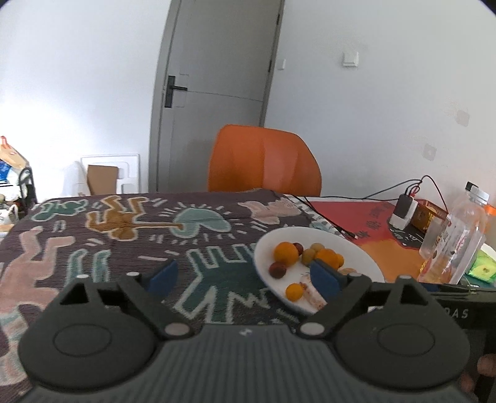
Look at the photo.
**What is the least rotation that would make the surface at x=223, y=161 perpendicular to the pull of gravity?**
About 64 degrees.

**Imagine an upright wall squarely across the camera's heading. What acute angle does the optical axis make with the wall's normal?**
About 23 degrees.

